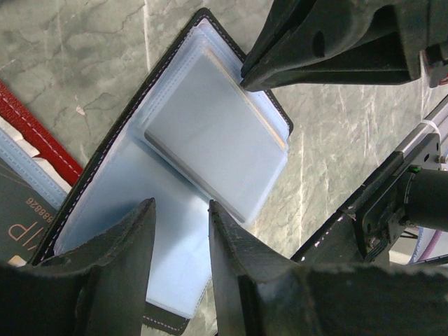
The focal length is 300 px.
Prompt: If the gripper's fingertips can travel only 10 cm, is the light blue credit card at 212,133 out of reach?
A. Yes
B. No
Response: B.

Prompt: Which item is farther from the fingertips of the robot's gripper, the card holder at 101,210 or the red-edged wallet at 2,98?
A. the card holder
B. the red-edged wallet
Response: B.

